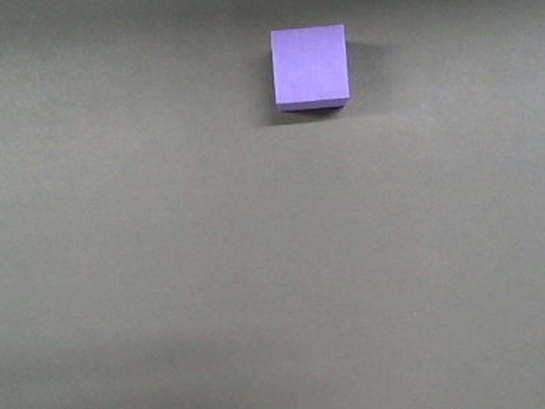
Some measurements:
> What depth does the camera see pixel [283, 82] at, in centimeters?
About 47.8 cm.
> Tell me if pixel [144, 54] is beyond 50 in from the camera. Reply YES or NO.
NO.
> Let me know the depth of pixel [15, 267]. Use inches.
About 22.1 in.
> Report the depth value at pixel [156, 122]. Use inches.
About 21.4 in.
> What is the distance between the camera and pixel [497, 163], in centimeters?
About 52.3 cm.
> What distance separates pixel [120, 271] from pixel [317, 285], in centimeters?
About 19.1 cm.
